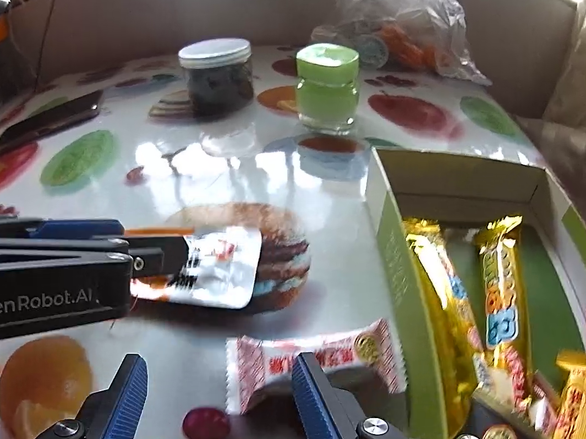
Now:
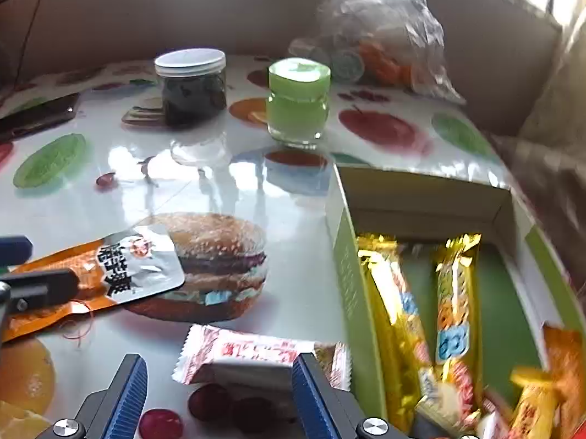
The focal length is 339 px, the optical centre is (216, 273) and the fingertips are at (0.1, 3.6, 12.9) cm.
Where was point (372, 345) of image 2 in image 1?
[426, 331]
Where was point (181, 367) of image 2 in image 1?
[230, 362]
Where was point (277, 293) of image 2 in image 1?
[321, 282]
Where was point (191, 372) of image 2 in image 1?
[239, 367]
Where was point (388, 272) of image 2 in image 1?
[435, 256]
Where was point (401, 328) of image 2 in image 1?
[453, 313]
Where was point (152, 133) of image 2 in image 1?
[180, 126]
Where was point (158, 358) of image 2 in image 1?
[206, 353]
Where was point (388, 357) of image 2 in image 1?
[442, 343]
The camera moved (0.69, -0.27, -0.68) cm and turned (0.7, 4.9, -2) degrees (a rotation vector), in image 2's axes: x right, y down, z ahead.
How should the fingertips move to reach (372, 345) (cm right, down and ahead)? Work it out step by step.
Same point in image 1: (426, 331)
Lens distortion: too large to triangulate
Depth by eye: about 11.9 cm
Right of the camera: about 6.0 cm
Down from the camera: about 2.8 cm
From the fingertips = (right, down, depth) - fingertips = (6.0, 2.8, 11.9) - (0.1, 3.6, 12.9) = (5.9, -0.8, -1.0) cm
Would the fingertips close on that exact spot? no
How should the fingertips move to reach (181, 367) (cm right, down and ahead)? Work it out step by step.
Same point in image 1: (230, 362)
Lens distortion: small
Without the rotation = (230, 362) rotated by (-0.7, -4.9, 2) degrees = (198, 366)
Shift in x = 198 - 181 = 17 px
Pixels from centre = 198 - 216 = -18 px
Depth = (focal length * move right - pixels from centre * move ahead) / shift = (339 * 0.69 - (-18) * (-0.68)) / 17 = (233.91 - 12.24) / 17 = 221.67 / 17 = 13.0 cm
Right of the camera = (x - centre x) * depth / focal length = (181 - 216) * 13.0 / 339 = -1.3 cm
Down from the camera = (y - centre y) * depth / focal length = (367 - 273) * 13.0 / 339 = 3.6 cm
From the fingertips = (right, down, depth) - fingertips = (-1.3, 3.6, 13.0) - (0.1, 3.6, 12.9) = (-1.4, 0.0, 0.1) cm
Would the fingertips close on that exact spot? yes
